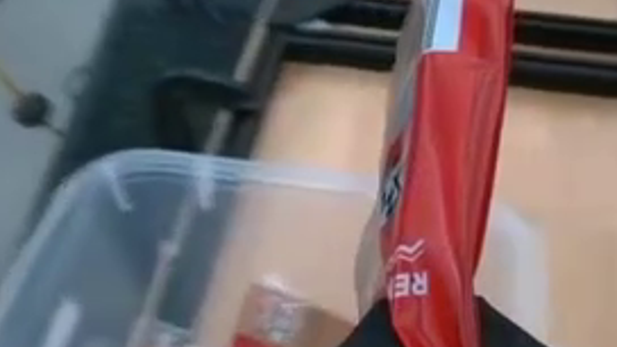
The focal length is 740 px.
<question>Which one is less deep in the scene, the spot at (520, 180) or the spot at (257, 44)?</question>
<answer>the spot at (520, 180)</answer>
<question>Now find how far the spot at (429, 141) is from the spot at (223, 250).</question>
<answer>around 0.228 m</answer>
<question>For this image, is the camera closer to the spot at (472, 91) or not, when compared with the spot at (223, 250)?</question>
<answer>yes</answer>
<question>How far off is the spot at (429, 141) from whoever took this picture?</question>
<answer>around 0.107 m</answer>
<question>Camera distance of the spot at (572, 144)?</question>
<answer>around 0.501 m</answer>
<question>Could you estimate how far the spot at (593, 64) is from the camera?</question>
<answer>around 0.534 m</answer>
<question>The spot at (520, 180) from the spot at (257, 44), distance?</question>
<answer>around 0.217 m</answer>
